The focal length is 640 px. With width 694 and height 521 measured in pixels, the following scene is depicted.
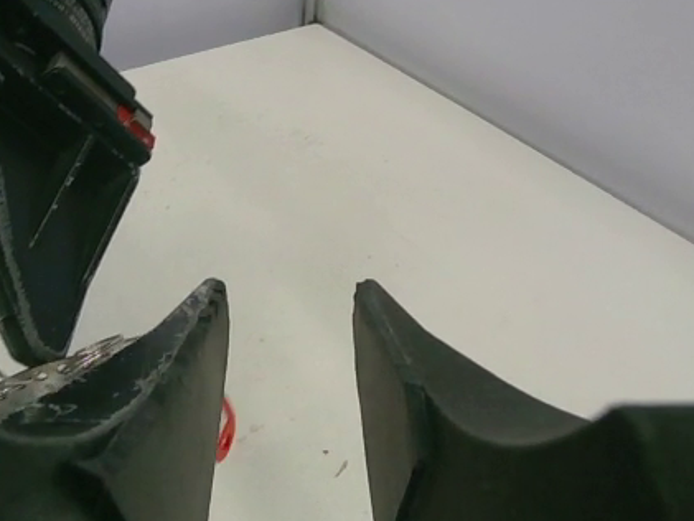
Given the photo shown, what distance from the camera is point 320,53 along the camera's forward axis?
0.928 m

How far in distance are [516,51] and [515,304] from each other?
1.192 feet

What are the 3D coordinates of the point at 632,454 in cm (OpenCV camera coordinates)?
(1.5, 1.0, 3.7)

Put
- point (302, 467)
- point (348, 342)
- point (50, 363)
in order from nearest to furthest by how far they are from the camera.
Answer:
point (50, 363), point (302, 467), point (348, 342)

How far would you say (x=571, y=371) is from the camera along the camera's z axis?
544 mm

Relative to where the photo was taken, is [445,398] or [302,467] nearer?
[445,398]

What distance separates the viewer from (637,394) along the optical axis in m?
0.536

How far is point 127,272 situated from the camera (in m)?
0.562

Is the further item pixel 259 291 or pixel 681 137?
pixel 681 137

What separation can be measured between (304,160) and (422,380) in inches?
25.49

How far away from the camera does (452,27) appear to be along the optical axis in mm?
852

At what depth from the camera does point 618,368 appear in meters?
0.554

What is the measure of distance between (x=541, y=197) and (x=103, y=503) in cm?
71.2

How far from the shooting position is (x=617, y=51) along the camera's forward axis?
0.702 m

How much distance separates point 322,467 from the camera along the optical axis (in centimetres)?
45.3

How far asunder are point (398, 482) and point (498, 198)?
25.38 inches

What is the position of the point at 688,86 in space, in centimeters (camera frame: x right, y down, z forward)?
(34.5, -17.7, 66.4)

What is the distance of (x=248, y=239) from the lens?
0.614 m

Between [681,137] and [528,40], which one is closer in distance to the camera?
[681,137]

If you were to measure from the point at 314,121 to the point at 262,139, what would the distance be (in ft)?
0.259

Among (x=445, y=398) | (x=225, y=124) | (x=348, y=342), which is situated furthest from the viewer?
(x=225, y=124)

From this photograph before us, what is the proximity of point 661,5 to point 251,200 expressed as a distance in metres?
0.459

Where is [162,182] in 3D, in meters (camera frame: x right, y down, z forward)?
(-0.196, -0.083, 0.663)
